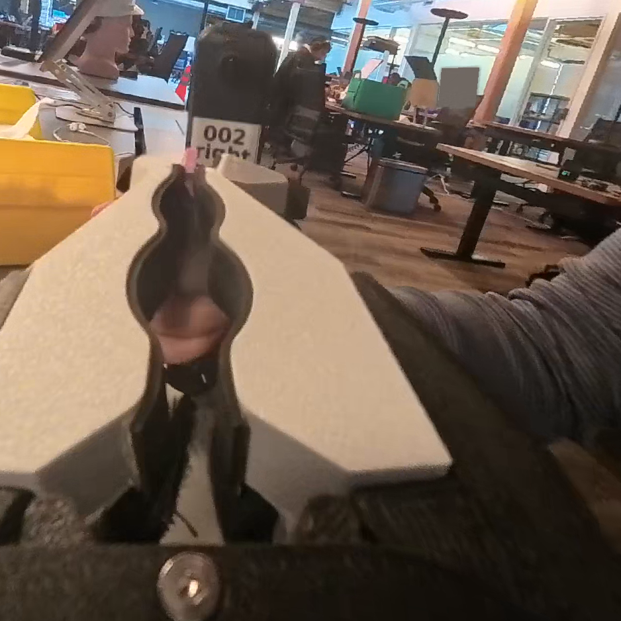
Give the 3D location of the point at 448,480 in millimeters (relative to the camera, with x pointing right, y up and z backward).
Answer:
(15, -19, -73)

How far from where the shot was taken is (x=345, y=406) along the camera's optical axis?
0.078m

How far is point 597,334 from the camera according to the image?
16.54 inches

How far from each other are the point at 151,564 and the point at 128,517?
18.3cm

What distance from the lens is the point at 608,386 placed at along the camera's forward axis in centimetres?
42.3

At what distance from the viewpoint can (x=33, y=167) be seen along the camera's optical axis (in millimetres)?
328

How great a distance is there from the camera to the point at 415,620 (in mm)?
57

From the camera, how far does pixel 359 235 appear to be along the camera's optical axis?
11.537 feet

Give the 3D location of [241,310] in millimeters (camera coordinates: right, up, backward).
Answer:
(-14, 1, -101)

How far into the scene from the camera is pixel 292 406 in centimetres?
7.6

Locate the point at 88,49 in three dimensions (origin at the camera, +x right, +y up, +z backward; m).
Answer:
(-0.861, 1.006, -1.807)

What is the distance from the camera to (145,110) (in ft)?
4.457

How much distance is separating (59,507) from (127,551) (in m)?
0.011

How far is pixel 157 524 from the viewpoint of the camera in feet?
0.727
